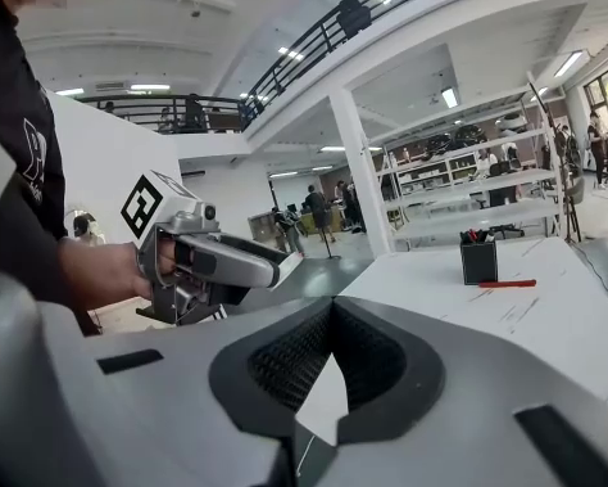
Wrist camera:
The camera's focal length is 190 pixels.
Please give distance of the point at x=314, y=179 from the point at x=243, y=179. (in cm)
About 184.9 centimeters, straight-line.

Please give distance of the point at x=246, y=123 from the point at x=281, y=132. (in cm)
About 117.7 centimeters, straight-line.

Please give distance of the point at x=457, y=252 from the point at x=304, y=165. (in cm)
About 472.7 centimeters, straight-line.

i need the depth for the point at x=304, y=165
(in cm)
I'd say 478.1 centimeters.

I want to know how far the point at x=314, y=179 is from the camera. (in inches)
195.4 inches or so.

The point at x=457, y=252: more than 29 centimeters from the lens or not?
Yes.

